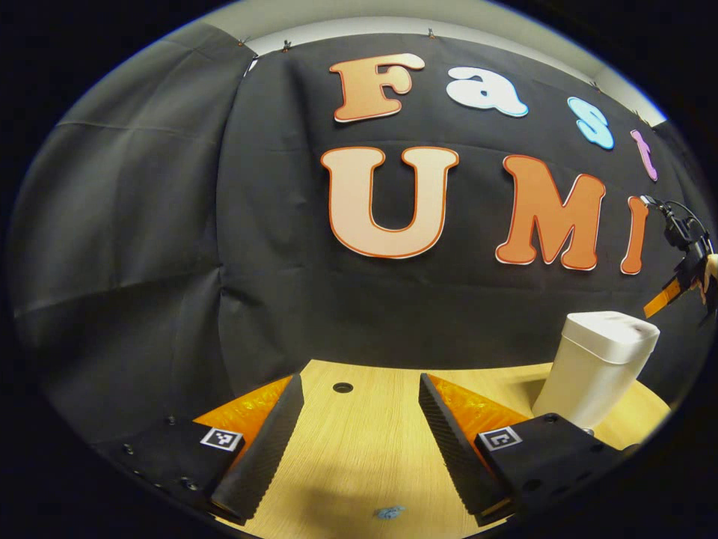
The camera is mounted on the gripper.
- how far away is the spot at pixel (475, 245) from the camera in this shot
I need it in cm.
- 53.3 centimeters
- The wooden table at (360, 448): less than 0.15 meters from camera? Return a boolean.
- false
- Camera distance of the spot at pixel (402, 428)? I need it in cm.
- 37.6 centimeters
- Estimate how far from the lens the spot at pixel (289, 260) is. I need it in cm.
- 61.1 centimeters
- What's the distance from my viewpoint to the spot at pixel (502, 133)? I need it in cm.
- 44.0 centimeters
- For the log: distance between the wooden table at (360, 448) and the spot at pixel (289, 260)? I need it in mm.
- 527 millimeters
